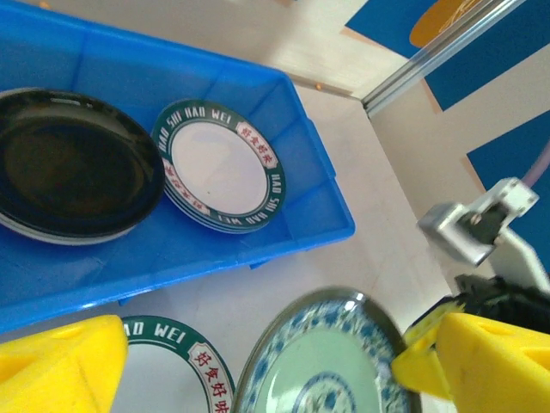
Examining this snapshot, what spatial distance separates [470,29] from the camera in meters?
0.692

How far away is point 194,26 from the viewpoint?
1.619 ft

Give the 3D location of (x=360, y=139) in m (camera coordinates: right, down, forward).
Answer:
(0.183, -0.142, 0.727)

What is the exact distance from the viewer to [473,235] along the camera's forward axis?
0.696 feet

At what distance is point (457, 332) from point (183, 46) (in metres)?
0.362

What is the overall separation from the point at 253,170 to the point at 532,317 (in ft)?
1.078

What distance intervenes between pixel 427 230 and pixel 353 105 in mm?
609

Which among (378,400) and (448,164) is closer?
(378,400)

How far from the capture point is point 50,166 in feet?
0.918

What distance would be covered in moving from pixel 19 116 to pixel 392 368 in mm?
349

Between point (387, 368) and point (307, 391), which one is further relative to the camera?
point (387, 368)

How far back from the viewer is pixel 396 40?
691 millimetres

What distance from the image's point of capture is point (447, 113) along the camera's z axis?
2.472 feet

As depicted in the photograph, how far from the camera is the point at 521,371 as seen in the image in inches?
2.48

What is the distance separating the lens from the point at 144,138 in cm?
33.9

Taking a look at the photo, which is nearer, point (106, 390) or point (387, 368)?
point (106, 390)

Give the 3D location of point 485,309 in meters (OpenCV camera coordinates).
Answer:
(0.132, 0.065, 0.211)
